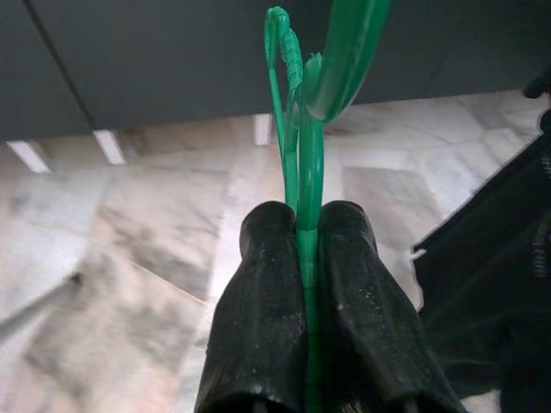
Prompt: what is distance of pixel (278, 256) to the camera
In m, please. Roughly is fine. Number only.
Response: 0.07

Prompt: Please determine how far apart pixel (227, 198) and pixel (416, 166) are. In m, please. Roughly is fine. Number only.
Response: 0.54

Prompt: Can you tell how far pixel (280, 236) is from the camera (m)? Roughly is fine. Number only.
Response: 0.08

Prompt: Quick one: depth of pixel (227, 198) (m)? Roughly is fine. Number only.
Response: 0.89

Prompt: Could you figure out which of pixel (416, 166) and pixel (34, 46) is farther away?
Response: pixel (416, 166)

